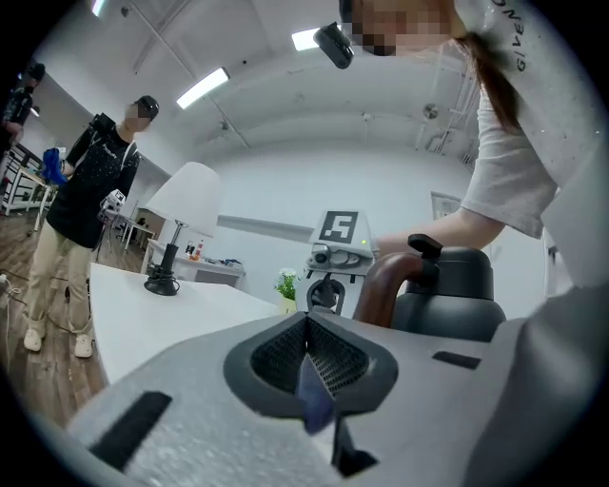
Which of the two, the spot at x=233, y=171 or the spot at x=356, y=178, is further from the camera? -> The spot at x=233, y=171.
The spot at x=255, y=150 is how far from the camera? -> About 2.50 meters.
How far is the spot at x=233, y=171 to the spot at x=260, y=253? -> About 1.82 meters.
